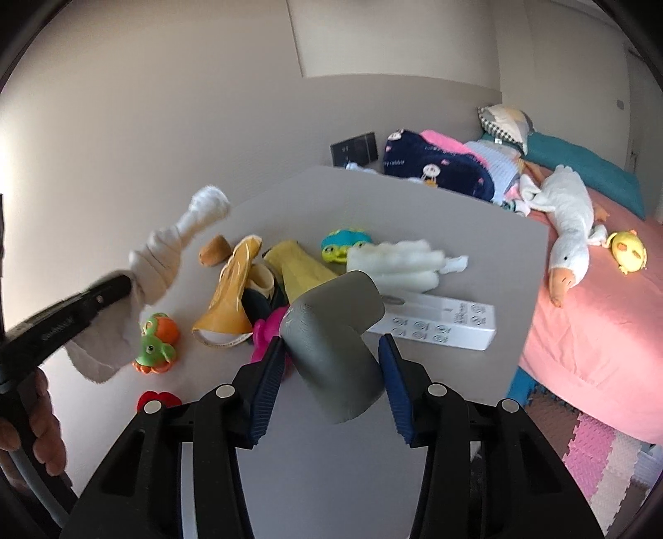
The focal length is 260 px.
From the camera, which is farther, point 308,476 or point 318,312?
point 308,476

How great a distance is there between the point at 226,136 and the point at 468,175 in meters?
0.511

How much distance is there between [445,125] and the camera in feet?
3.007

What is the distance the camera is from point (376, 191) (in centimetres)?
39.7

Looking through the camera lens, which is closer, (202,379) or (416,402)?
(416,402)

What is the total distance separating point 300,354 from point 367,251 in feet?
0.414

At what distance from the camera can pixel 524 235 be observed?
0.263 metres

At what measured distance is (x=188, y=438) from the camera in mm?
61

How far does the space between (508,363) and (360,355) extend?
141 mm

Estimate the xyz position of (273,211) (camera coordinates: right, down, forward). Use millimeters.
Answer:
(-95, -112, 400)

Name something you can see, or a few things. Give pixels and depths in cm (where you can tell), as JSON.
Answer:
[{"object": "plush goose", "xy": [570, 232]}, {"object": "green-orange frog", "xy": [156, 344], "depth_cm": 19.5}, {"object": "bed", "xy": [601, 299]}, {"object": "white box", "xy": [439, 326], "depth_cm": 17.2}, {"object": "teal toy", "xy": [344, 243]}, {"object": "yellow packet", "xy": [296, 265], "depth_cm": 22.4}]

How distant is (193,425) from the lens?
0.063 metres

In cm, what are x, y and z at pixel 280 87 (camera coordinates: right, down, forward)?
(-10.2, -38.0, 39.3)

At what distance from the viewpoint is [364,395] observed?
99 mm

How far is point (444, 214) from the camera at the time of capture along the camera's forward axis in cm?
32.0

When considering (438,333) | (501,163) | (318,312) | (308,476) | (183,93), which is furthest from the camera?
(501,163)

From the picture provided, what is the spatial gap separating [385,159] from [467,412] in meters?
0.671

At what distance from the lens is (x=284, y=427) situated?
0.156 meters
